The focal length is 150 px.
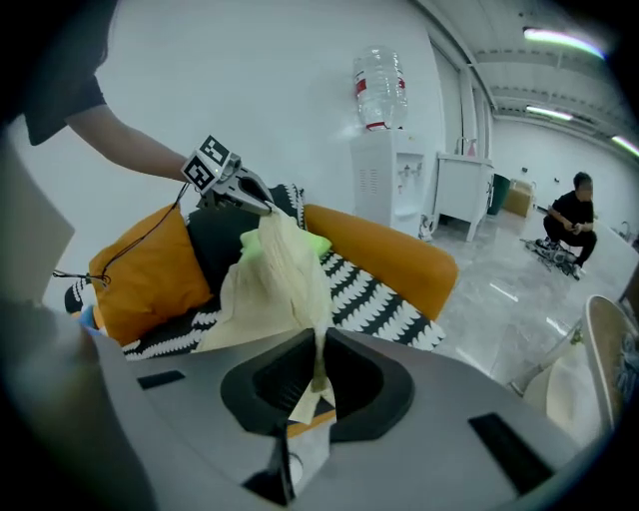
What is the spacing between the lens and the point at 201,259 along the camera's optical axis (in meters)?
0.50

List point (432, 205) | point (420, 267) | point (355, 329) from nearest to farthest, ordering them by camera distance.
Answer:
point (420, 267) → point (355, 329) → point (432, 205)

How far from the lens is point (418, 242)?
10.81 inches

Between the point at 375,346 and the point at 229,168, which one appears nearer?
the point at 375,346

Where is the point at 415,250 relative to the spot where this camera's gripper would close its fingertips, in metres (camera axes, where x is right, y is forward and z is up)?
(0.190, 0.156, 0.060)

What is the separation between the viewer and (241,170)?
0.28 m

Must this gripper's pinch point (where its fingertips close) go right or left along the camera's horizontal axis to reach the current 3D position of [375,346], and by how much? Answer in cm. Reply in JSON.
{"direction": "right", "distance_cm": 3.8}

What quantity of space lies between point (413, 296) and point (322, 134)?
2.586 feet

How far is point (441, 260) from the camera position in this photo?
0.733ft

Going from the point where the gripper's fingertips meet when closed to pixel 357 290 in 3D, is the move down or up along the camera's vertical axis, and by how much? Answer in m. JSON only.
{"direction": "down", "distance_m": 0.041}

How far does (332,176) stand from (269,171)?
0.33m

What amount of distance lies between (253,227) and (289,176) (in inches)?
11.54

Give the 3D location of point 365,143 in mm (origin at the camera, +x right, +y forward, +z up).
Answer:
(221, 624, 540)

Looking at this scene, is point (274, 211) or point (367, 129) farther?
point (367, 129)

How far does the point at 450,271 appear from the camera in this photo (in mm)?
213

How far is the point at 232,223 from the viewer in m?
0.55

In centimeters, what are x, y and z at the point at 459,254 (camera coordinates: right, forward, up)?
(123.5, 106.0, -0.3)

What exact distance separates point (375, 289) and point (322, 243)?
0.21 metres

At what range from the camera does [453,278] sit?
214 millimetres

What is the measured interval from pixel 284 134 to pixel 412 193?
2.258ft

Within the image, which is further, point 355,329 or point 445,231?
point 445,231

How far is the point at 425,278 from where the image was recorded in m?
0.23

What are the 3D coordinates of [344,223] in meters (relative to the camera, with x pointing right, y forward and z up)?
(0.073, 0.442, 0.092)

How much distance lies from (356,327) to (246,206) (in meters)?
0.35

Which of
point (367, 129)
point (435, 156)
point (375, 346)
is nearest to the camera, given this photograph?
point (375, 346)

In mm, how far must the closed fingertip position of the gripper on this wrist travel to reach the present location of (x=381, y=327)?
251

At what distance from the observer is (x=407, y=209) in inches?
28.04
